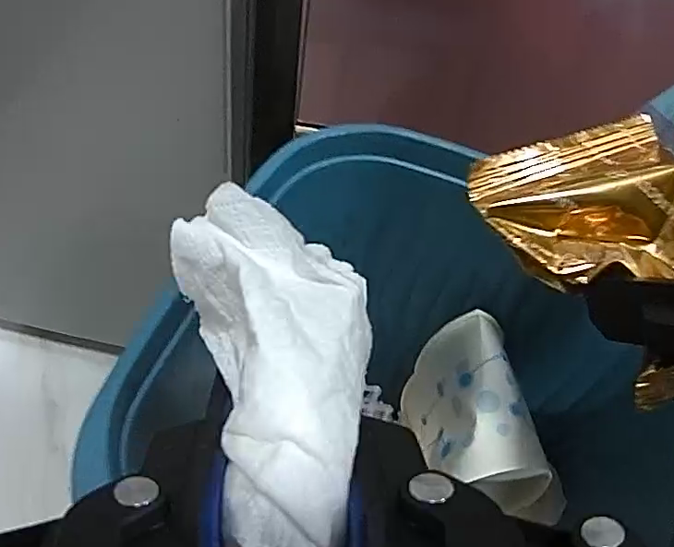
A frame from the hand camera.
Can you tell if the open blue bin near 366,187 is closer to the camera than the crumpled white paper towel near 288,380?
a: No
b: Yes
a
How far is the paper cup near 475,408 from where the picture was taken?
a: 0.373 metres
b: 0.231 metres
b
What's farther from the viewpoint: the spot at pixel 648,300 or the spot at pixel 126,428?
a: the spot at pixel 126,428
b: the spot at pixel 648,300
a
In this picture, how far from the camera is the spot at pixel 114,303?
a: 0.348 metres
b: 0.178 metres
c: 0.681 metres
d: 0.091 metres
c
